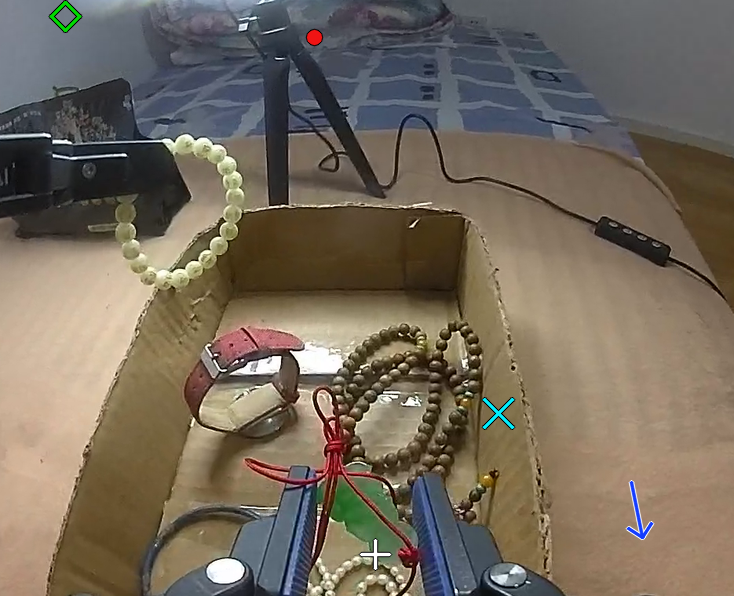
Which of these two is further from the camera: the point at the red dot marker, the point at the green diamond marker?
point at the red dot marker

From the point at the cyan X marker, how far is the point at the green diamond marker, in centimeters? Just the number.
106.0

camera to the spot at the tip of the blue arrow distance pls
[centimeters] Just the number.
18.6

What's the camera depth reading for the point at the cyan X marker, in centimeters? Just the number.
20.2

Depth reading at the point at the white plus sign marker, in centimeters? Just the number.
18.4

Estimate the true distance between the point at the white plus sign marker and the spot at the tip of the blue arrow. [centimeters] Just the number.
13.3

